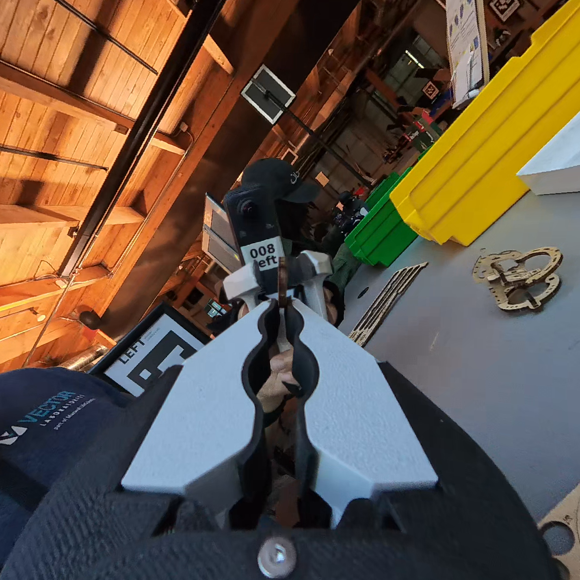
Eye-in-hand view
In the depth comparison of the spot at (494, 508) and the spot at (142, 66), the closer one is the spot at (494, 508).
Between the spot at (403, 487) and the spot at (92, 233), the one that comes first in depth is the spot at (403, 487).
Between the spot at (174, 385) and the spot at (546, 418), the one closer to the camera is the spot at (174, 385).
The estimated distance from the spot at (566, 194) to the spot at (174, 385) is 0.391 m.
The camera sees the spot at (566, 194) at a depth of 0.324 m.
